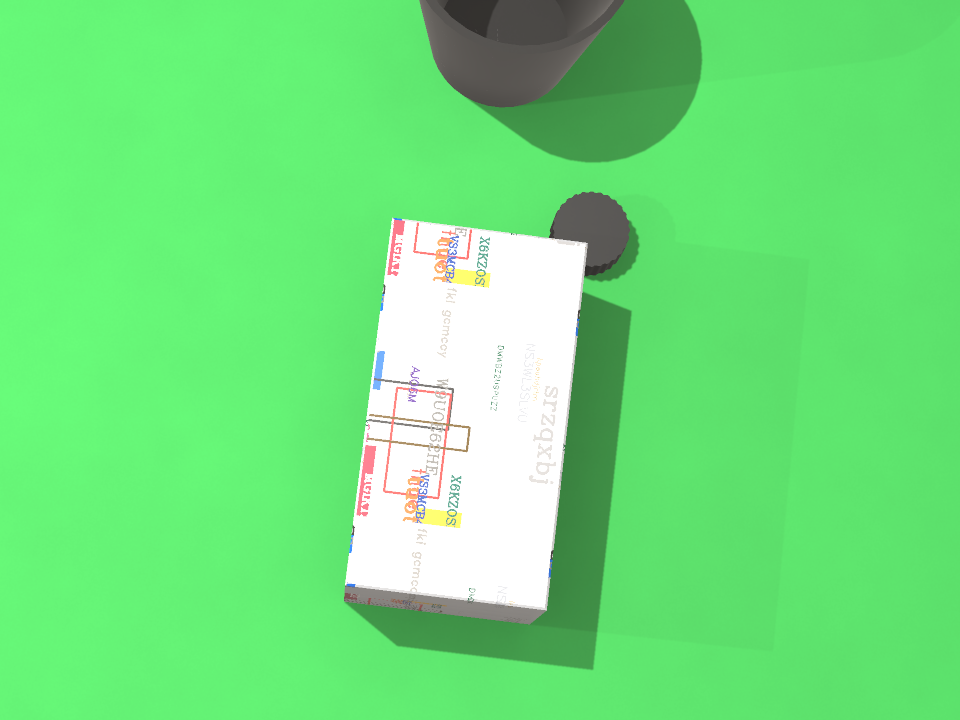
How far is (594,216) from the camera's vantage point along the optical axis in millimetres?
842

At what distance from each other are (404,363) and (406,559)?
6.5 cm

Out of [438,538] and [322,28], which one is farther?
[322,28]

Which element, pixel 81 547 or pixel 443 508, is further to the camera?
pixel 81 547

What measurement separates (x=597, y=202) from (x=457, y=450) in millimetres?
125

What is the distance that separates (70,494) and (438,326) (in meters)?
0.154

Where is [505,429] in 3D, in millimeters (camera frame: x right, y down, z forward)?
(8, 23, 772)

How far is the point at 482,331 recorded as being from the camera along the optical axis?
0.777 meters

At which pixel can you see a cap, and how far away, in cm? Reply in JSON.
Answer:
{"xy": [593, 228], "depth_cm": 84.1}

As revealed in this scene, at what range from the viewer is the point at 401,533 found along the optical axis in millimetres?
763

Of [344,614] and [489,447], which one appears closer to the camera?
[489,447]

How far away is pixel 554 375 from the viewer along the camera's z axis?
77.6cm

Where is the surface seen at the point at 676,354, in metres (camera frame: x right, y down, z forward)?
(0.072, -0.002, 0.851)

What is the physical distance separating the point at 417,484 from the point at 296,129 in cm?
16.3

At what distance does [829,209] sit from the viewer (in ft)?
2.836

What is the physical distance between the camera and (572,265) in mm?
783

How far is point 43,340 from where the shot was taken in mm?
837

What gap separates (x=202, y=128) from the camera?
0.855 m
